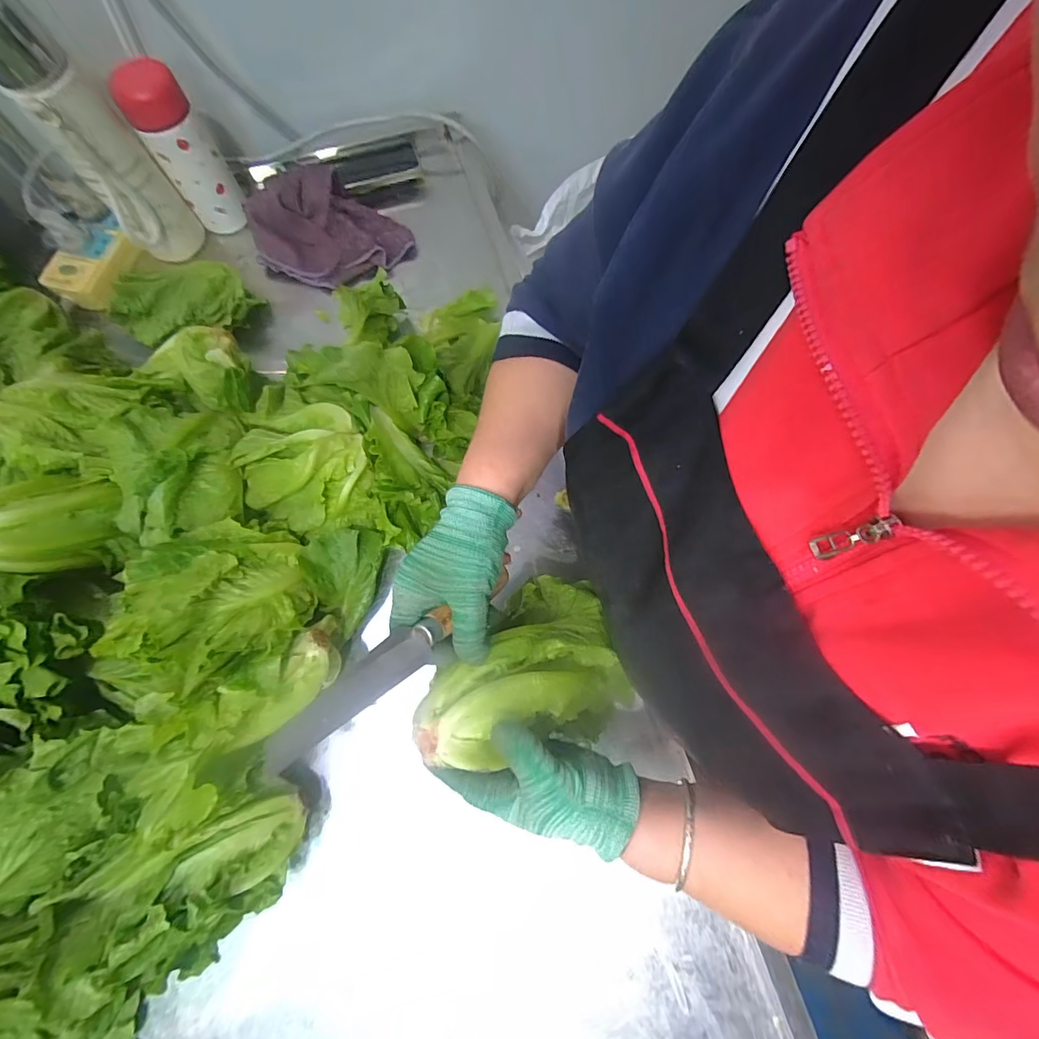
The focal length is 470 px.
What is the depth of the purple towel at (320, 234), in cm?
57.3
